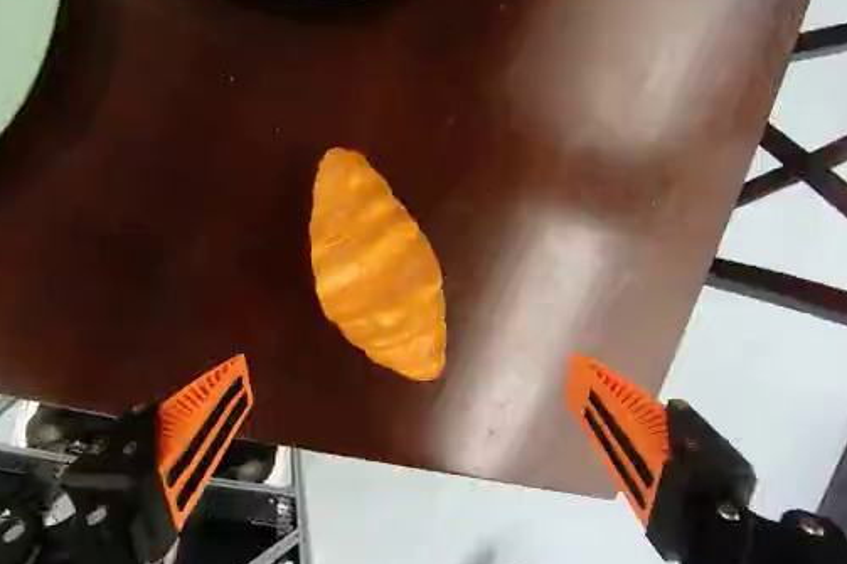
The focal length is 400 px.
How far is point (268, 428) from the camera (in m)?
0.241
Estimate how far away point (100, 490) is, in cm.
10.3
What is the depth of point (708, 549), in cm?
9.3
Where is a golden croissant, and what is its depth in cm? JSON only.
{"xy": [371, 256], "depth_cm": 20.2}
